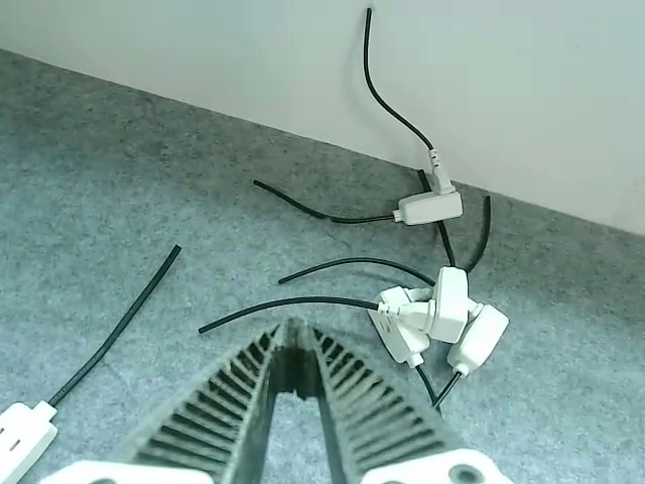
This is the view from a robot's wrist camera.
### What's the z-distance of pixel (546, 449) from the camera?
Depth: 32.3cm.

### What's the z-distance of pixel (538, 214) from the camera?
Depth: 43.9cm.

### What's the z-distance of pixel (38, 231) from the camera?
Depth: 34.1cm.

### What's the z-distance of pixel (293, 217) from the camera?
Depth: 39.0cm.

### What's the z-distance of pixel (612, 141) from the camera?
Depth: 36.8cm.

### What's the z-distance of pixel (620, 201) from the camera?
Depth: 41.5cm.

